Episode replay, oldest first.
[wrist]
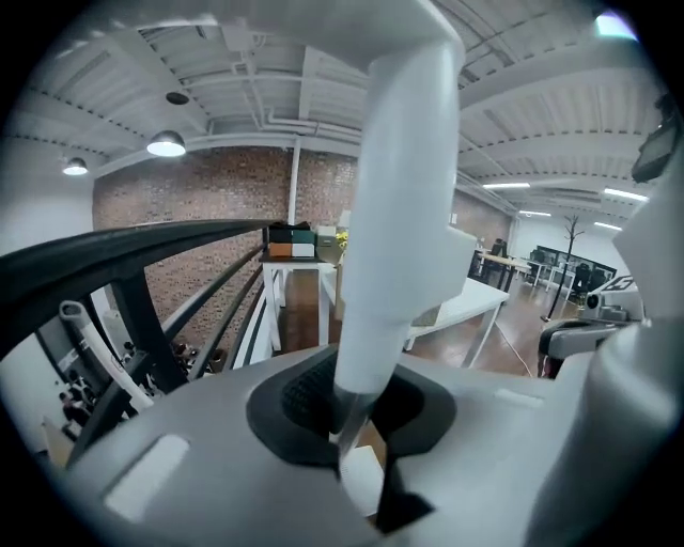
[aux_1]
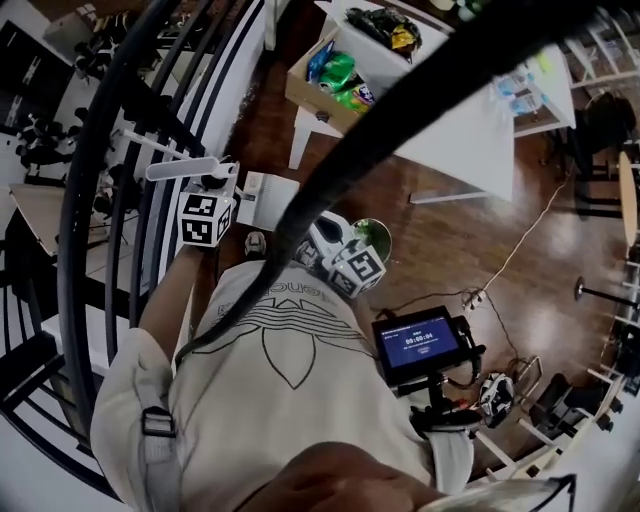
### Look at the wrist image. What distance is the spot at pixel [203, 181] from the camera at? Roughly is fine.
roughly 7ft

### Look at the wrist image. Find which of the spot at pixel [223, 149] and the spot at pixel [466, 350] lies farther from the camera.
the spot at pixel [223, 149]

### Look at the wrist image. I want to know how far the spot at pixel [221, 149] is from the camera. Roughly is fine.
roughly 7ft

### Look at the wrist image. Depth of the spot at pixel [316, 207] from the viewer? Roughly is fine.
roughly 10ft

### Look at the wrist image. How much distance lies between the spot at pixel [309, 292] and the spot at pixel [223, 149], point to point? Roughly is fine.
roughly 10ft

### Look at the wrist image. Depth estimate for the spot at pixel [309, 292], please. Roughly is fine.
roughly 8ft

